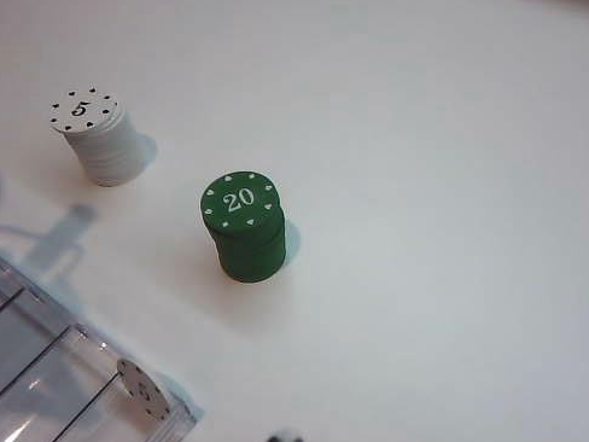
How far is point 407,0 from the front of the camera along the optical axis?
0.458 metres

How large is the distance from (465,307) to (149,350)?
0.556 ft

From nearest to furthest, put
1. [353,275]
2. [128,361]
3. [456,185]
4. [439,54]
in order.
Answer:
[128,361]
[353,275]
[456,185]
[439,54]

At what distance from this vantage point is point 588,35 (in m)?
0.407

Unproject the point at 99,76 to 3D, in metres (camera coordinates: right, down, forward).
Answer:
(-0.149, -0.111, 0.438)

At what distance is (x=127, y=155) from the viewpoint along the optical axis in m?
0.356

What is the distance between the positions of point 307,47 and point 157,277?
0.723 feet

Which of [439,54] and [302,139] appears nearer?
[302,139]

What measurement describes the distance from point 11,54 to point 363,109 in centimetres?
29.4

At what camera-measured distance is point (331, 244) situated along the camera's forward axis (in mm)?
323

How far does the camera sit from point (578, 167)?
1.100ft

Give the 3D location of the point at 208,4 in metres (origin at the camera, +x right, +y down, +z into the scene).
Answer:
(-0.074, -0.186, 0.483)

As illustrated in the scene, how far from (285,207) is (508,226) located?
135mm

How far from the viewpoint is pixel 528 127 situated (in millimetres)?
359

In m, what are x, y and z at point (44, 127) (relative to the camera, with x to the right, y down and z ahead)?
(-0.178, -0.067, 0.410)

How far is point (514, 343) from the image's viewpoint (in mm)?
274

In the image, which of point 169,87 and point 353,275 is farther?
point 169,87

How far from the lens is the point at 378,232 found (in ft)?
1.062

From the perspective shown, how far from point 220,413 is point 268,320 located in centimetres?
5.3

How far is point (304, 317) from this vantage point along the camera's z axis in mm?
297

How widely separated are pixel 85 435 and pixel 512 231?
9.86 inches

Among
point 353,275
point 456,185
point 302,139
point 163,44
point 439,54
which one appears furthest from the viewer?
point 163,44

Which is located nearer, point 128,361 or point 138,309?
point 128,361
